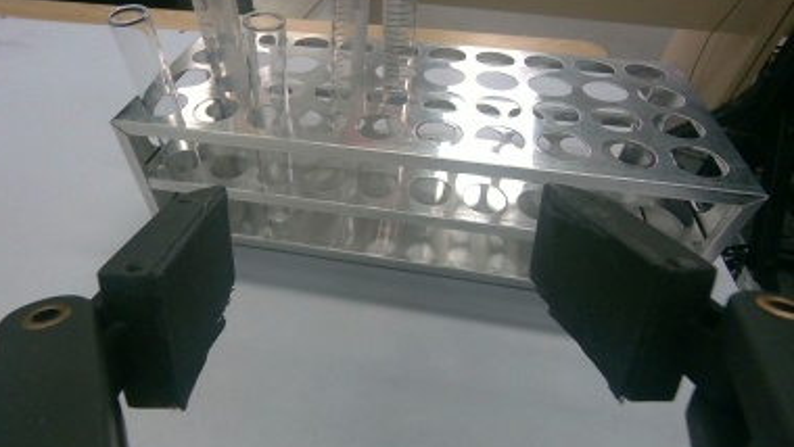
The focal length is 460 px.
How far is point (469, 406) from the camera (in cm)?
17.3
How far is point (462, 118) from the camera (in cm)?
18.3
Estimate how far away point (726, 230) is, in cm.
16.2
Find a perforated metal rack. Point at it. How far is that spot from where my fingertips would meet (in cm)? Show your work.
Where the fingertips would meet: pixel (386, 245), depth ≈ 11.2 cm
Perforated metal rack: pixel (408, 193), depth ≈ 18.4 cm
Ahead = object depth - fingertip depth = 18.4 - 11.2 = 7.2 cm
Right of the fingertips ≈ 1.5 cm
Down from the fingertips ≈ -1.7 cm
Distance = √(ahead² + right² + down²) = √(7.2² + 1.5² + (-1.7)²) = 7.5 cm
